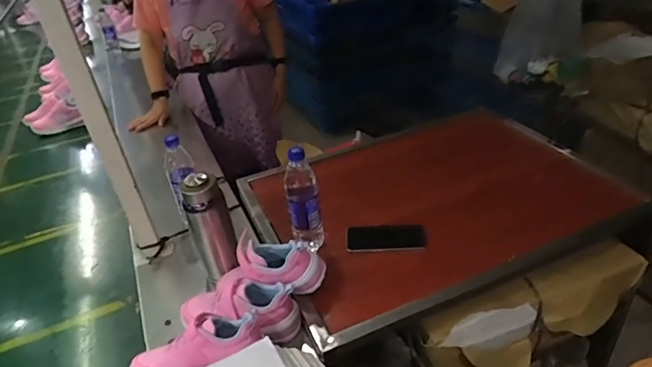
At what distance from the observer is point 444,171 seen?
125.6 centimetres

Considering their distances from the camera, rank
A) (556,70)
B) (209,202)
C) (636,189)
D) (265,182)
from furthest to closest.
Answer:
(556,70) > (636,189) > (265,182) > (209,202)

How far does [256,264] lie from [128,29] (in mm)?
2129

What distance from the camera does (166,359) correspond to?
70.5 centimetres

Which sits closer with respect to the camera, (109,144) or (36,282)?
(109,144)

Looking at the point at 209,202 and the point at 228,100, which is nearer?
the point at 209,202

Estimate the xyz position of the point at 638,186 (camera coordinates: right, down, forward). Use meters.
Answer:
(0.870, 0.008, 1.275)

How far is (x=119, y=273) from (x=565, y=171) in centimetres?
110.7

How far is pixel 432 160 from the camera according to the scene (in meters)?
1.27

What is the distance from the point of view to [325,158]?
1.34 meters

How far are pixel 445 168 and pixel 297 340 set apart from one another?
654 millimetres

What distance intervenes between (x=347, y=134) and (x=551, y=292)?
2.11 m

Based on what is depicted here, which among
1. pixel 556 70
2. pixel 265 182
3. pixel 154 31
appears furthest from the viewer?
pixel 556 70

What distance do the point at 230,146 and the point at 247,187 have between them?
0.64 m

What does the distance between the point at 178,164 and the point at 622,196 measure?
1.18m

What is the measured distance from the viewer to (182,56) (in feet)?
4.99

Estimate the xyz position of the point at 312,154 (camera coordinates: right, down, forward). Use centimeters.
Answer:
(-3.9, -8.5, 134.8)

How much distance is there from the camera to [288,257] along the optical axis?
0.81 m

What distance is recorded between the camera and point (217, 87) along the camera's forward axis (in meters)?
1.54

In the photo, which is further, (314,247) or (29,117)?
(29,117)

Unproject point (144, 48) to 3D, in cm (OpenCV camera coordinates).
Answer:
(-61.9, -45.9, 156.2)

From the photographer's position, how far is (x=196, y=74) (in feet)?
4.99

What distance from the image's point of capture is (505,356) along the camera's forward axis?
0.97 metres
